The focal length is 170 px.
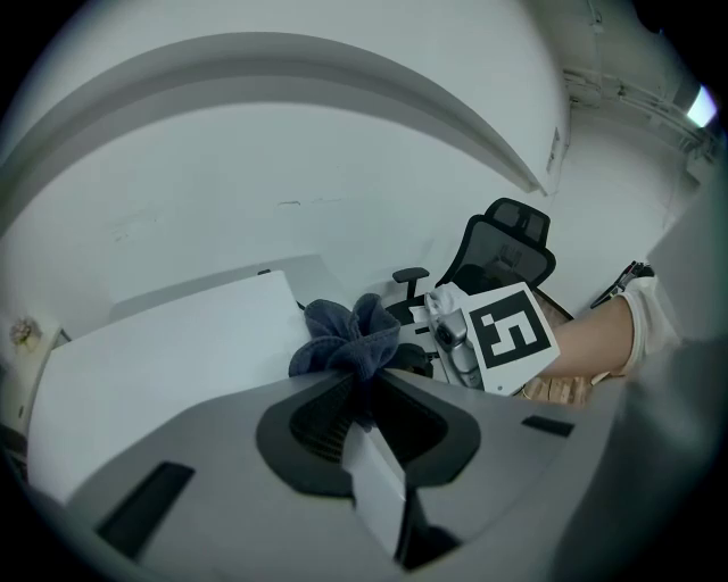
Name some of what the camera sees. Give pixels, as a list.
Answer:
- cloth (347,337)

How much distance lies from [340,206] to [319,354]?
0.660 metres

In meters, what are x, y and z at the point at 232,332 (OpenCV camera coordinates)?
(-0.119, 0.041, 0.134)

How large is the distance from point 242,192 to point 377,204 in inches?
20.82

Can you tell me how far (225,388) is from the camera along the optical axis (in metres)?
0.107

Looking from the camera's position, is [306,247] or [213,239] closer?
[213,239]

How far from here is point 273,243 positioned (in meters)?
0.609

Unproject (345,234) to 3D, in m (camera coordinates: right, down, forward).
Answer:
(-0.072, -0.237, 0.733)

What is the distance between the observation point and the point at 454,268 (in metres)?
0.949

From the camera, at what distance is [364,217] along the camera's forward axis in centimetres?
72.7

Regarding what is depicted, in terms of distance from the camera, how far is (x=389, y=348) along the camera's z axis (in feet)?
0.346

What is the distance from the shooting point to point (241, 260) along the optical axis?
0.582 metres

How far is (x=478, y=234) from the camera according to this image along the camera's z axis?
0.824 m

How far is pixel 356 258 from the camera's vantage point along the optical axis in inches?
33.20

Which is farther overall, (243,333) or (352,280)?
(352,280)

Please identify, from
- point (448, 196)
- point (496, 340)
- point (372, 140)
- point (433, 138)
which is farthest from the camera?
point (448, 196)

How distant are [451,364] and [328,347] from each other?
0.401ft

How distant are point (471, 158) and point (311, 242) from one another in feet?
3.406
